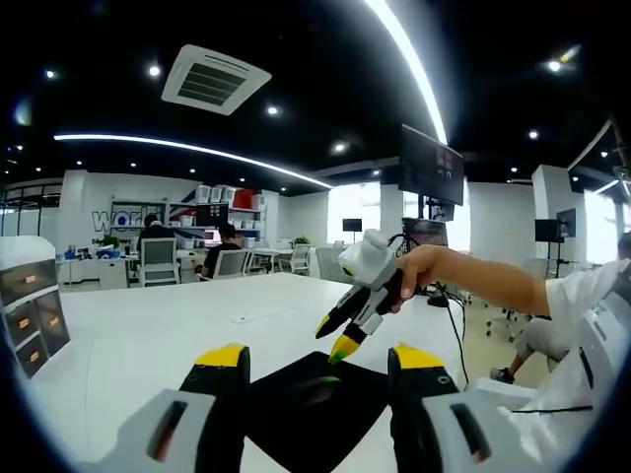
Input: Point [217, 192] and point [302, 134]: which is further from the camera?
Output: point [217, 192]
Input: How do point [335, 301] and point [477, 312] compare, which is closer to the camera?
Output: point [335, 301]
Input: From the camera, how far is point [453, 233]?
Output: approximately 12.7 ft
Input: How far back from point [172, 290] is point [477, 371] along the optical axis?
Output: approximately 1.3 ft
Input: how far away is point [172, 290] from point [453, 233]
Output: approximately 15.7 ft
